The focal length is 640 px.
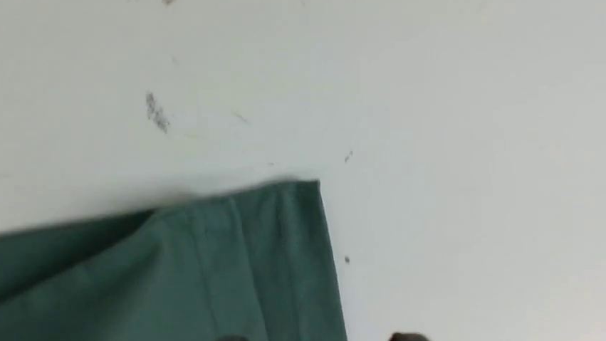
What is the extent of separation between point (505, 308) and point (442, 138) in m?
0.082

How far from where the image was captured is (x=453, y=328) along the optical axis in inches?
11.08

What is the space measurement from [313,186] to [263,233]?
0.031m

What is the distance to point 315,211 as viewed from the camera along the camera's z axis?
285 mm

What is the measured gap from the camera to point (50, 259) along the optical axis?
0.881 ft

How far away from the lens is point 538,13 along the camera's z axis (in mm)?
320

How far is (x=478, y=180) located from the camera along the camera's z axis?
0.977 feet

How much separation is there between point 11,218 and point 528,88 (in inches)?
9.43

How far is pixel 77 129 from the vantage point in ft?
0.923

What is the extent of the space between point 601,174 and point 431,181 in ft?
0.269

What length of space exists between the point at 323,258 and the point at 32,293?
0.398 feet

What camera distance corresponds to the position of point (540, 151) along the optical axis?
30.4 centimetres

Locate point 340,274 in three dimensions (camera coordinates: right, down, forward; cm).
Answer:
(1.7, 4.6, 28.1)

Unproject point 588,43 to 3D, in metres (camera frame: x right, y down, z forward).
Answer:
(0.138, -0.061, 0.319)

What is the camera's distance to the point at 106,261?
0.266 metres

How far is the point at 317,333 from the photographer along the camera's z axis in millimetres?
272

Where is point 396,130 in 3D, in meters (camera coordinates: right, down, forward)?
(0.043, -0.018, 0.299)

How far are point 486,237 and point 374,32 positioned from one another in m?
0.109
